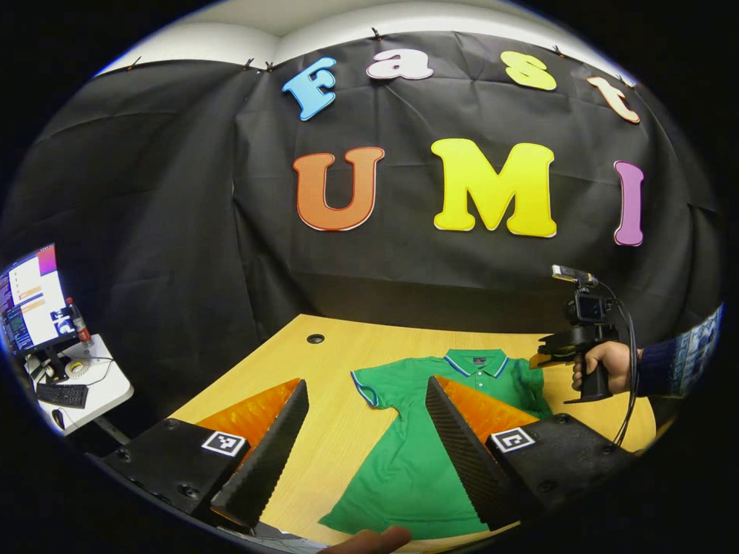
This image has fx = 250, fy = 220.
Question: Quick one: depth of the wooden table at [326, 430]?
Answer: The camera depth at the wooden table at [326, 430] is 34.9 centimeters.

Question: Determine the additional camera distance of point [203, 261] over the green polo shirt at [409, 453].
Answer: Along the optical axis, point [203, 261] is offset behind the green polo shirt at [409, 453] by 41.0 centimeters.

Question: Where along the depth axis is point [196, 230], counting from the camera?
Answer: The distance from the camera to point [196, 230] is 65.9 centimeters.

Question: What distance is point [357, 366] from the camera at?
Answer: The distance between the lens and point [357, 366] is 55.7 centimeters.

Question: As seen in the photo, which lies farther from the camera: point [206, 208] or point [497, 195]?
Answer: Between point [206, 208] and point [497, 195], the more distant from the lens is point [206, 208].

